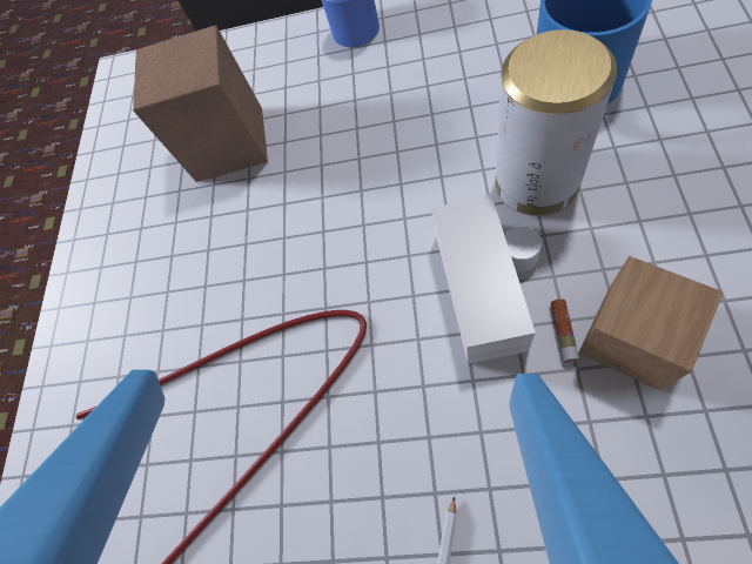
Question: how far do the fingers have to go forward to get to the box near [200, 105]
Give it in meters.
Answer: 0.309 m

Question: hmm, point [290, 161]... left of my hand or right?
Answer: left

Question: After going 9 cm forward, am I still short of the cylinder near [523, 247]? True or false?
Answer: true

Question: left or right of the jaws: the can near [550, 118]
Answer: right

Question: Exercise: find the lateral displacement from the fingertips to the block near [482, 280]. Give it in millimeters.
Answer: 81 mm to the right

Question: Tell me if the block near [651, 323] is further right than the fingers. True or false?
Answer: true

